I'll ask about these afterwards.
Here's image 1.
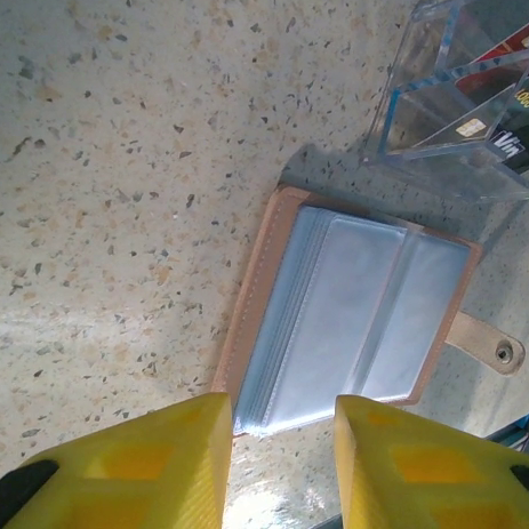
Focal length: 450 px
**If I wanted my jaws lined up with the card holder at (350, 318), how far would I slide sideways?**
0.029 metres to the right

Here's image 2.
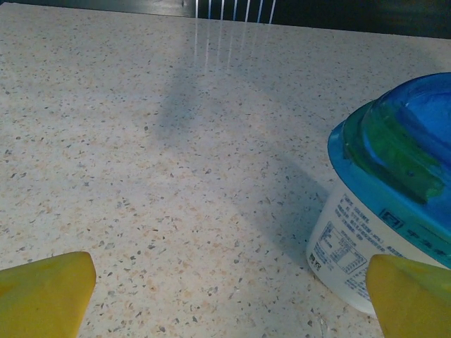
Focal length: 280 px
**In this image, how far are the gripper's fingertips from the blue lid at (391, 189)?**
0.060 metres

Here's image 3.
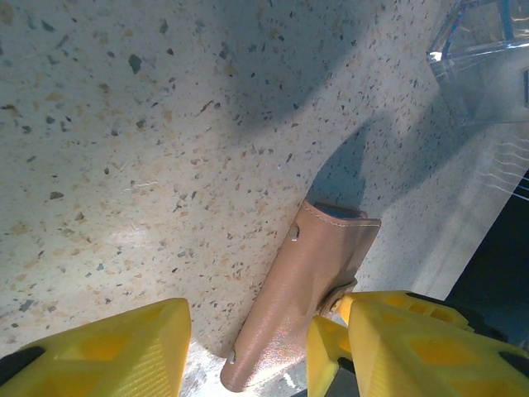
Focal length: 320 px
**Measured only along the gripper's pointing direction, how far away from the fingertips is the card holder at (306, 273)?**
0.053 metres

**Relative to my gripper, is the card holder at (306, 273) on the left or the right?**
Right

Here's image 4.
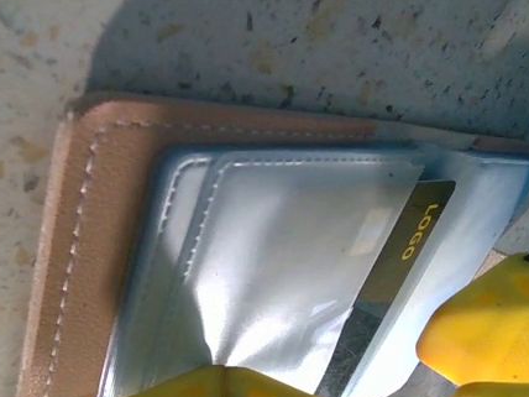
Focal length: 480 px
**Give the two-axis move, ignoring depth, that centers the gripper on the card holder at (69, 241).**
0.021 metres to the left / 0.041 metres up

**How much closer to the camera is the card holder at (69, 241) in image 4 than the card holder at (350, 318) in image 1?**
0.128 metres

